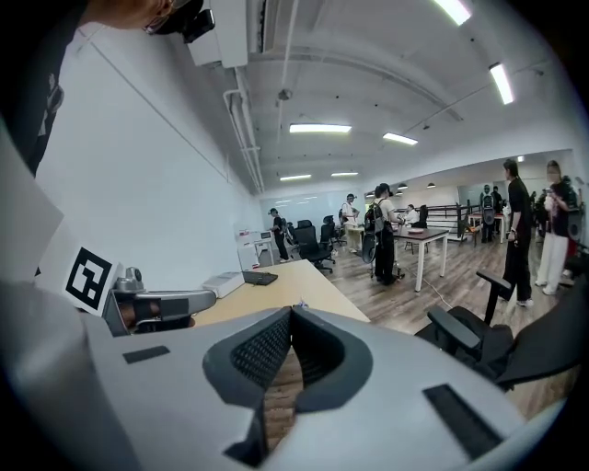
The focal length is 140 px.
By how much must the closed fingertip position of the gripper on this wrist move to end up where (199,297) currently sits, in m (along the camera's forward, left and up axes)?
(0.043, 0.112, -0.020)

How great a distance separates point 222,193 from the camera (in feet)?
6.570

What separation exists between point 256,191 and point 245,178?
104.3cm

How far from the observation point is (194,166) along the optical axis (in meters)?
1.176

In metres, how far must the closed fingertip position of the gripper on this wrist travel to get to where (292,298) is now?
0.664

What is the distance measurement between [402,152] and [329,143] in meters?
2.728

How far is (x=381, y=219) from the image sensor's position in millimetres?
1680

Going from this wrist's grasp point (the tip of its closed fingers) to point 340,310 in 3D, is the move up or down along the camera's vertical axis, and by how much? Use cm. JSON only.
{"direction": "down", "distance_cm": 25.0}

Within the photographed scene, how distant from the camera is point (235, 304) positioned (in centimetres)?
71.0

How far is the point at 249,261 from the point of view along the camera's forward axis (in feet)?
7.964

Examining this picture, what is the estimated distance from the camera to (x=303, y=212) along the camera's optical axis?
222.77 inches

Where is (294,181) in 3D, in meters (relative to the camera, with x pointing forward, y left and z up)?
(5.444, -0.005, 2.366)

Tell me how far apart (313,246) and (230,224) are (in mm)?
1667

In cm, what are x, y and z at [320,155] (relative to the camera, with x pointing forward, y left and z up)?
(497.6, -105.8, 330.7)

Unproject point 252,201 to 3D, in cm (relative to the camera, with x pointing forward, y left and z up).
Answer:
(522.6, 161.2, 151.0)

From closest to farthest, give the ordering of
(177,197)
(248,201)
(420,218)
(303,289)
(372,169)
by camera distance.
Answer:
(303,289)
(177,197)
(420,218)
(248,201)
(372,169)

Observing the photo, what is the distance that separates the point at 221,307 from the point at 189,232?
73.7cm

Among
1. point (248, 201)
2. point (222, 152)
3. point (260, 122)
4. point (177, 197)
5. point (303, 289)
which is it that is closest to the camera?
point (303, 289)

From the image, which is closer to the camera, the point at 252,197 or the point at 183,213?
the point at 183,213

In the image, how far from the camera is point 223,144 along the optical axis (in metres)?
2.181

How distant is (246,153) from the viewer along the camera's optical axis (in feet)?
8.170

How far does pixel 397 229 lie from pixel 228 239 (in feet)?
8.576

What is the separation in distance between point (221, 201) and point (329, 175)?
15.873 feet

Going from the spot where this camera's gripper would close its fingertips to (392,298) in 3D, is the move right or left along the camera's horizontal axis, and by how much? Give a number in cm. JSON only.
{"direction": "right", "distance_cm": 129.0}

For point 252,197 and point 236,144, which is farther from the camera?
point 252,197

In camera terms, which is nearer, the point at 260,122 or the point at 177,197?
the point at 177,197

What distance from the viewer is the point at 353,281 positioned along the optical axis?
86.95 inches
